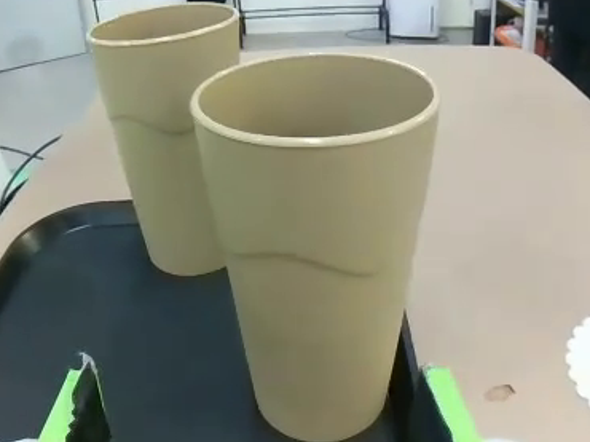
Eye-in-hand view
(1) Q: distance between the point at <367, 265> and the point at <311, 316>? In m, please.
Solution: 0.03
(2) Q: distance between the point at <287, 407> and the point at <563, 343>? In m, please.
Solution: 0.17
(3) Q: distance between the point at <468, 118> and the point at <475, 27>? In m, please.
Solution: 3.06
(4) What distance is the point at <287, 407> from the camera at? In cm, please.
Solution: 25
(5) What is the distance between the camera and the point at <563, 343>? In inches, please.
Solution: 12
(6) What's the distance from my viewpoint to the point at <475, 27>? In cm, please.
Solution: 328
